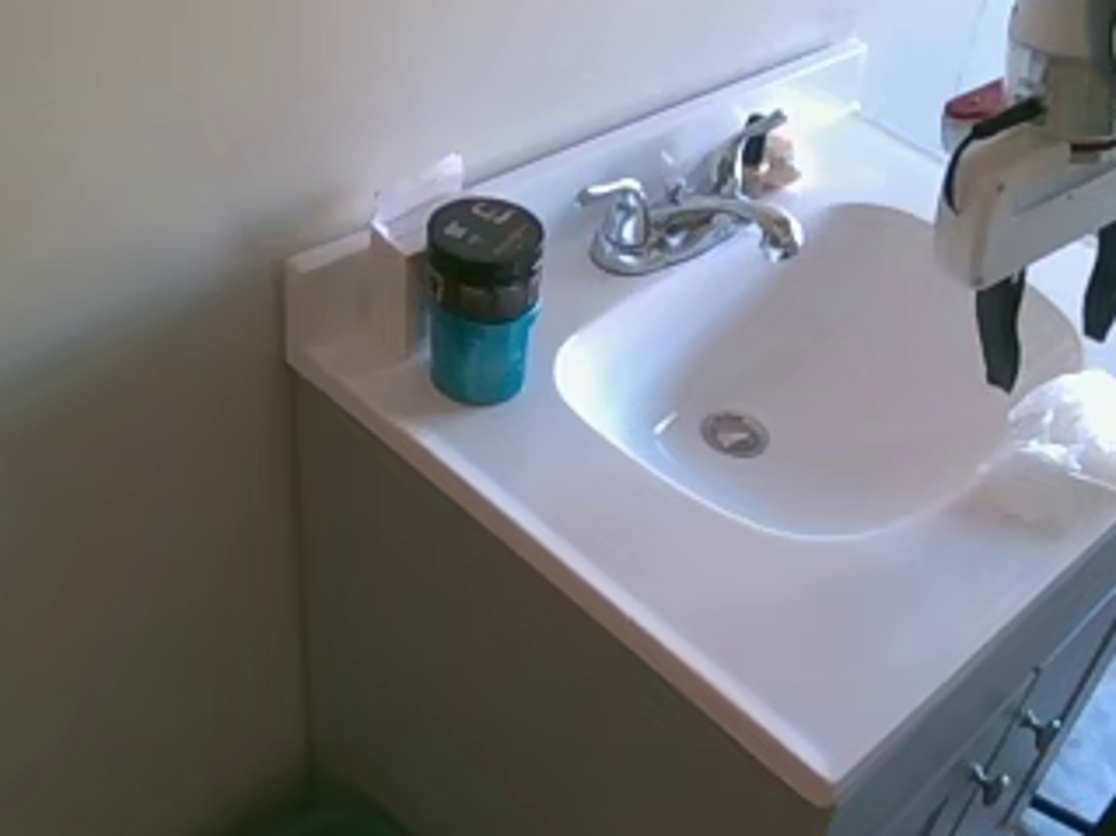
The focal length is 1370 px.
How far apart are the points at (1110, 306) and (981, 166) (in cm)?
18.9
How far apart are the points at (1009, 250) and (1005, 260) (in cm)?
0.6
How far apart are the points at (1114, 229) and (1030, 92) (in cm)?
14.3
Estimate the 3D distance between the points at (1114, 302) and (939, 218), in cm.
17.9
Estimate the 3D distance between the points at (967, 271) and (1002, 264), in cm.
2.6
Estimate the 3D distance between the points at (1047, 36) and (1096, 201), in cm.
11.9
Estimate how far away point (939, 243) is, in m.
0.778
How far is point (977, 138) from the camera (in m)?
0.737
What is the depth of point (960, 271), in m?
0.772
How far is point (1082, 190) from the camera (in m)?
0.792
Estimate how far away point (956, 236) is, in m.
0.764
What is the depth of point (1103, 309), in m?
0.886
